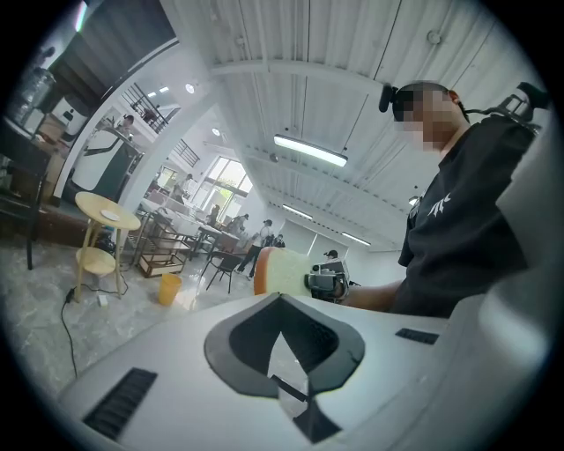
I'd like the distance from the camera to the strip light near (x=310, y=151).
1.72 metres
how far the spot at (x=194, y=256) from the strip light near (x=310, y=151)
3.08 metres
Looking at this photo, what's the depth of the spot at (x=274, y=128)?
1.94 metres
How far is it from the spot at (x=365, y=232) over to the spot at (x=273, y=126)?
3.81 metres
Order the spot at (x=243, y=117) and the spot at (x=194, y=256) by distance to the camera: which is closest?
the spot at (x=243, y=117)
What's the depth of the spot at (x=273, y=126) in this frame?
1.92 metres
